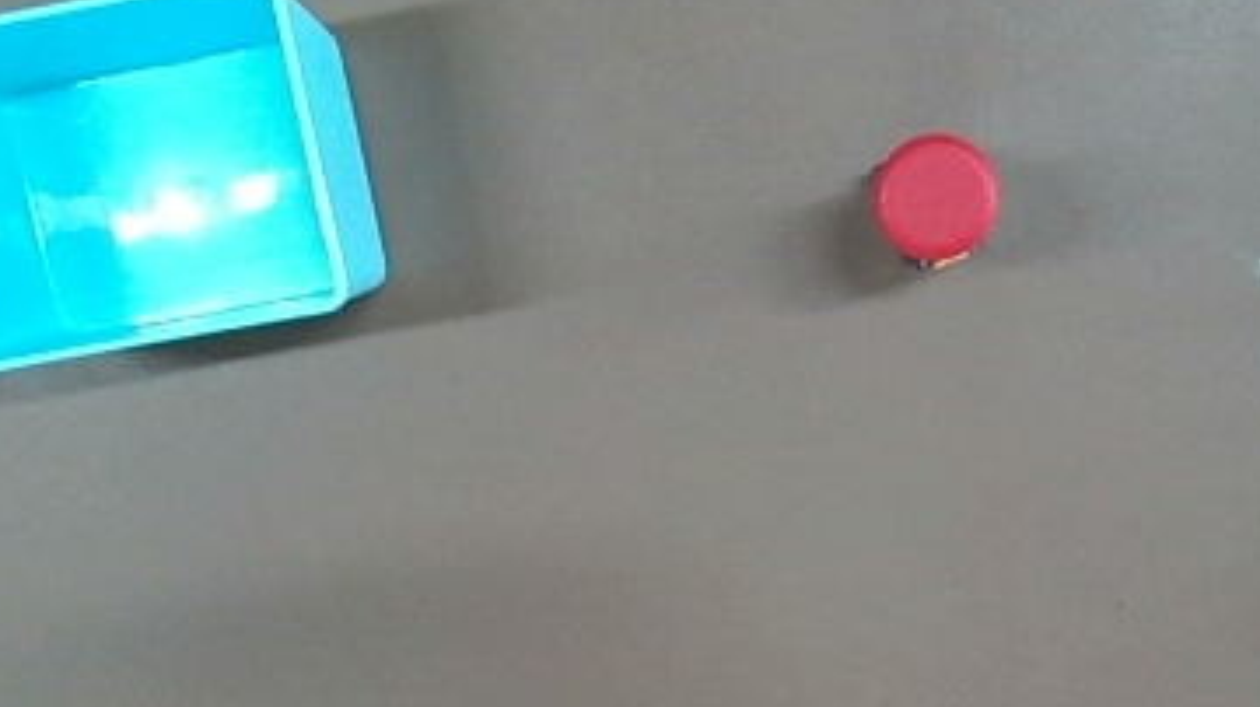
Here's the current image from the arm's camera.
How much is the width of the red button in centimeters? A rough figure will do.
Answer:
Looks like 4 centimetres.
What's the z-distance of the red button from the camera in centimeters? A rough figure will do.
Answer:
42 centimetres or so.
